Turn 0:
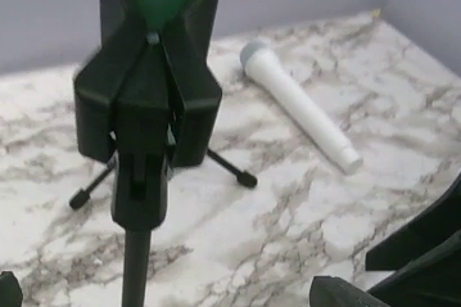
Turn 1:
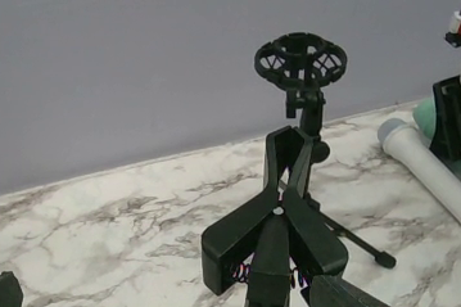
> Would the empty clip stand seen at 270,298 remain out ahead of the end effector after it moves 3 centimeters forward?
No.
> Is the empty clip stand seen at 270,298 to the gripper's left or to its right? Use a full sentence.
To bring the tool in line with the empty clip stand seen at 270,298, nudge it right.
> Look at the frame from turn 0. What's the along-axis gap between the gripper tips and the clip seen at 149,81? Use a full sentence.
The axial distance from the jaws to the clip seen at 149,81 is 3.8 centimeters.
